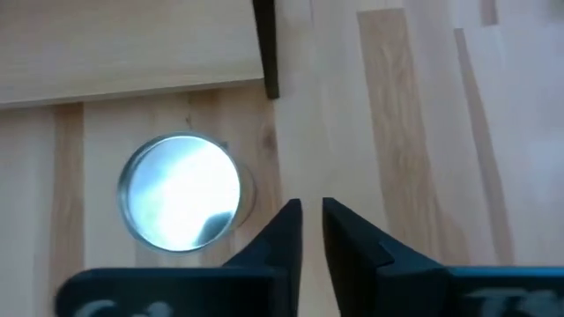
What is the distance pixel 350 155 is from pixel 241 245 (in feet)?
0.41

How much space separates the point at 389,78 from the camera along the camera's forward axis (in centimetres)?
26.7

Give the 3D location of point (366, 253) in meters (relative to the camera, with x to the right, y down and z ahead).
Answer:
(0.018, 0.021, 0.064)

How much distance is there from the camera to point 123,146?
0.849 ft

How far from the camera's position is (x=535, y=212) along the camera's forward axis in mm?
248

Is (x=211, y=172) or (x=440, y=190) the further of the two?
(x=440, y=190)

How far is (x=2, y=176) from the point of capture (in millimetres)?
256

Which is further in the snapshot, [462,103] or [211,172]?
[462,103]

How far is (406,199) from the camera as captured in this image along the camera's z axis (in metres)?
0.25

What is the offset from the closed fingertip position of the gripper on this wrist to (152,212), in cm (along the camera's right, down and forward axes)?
(-8.0, 0.8, 4.1)

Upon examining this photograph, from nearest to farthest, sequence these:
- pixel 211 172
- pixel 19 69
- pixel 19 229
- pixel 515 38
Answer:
pixel 211 172 < pixel 19 69 < pixel 19 229 < pixel 515 38

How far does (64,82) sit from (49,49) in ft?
0.10

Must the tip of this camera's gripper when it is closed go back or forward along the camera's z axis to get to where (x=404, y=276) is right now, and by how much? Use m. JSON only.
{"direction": "back", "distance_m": 0.062}

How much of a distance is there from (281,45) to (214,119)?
0.312ft

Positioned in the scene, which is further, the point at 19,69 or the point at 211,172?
the point at 19,69

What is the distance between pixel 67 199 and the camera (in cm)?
25.3

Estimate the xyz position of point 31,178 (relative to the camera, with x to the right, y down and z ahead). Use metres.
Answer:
(-0.229, 0.015, 0.255)

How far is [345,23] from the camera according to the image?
274 mm

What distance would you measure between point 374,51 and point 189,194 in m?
0.22

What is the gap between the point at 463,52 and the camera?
269mm

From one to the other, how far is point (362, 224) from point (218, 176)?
9.5cm

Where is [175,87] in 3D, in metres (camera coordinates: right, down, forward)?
(-0.084, -0.057, 0.220)

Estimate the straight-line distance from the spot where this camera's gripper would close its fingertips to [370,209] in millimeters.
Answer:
157

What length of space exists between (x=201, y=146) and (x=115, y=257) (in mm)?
165

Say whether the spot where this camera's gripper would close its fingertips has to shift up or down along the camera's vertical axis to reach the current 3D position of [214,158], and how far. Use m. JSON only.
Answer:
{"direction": "up", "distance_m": 0.021}

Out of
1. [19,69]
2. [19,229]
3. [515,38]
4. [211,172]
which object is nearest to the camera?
[211,172]

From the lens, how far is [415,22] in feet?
0.90
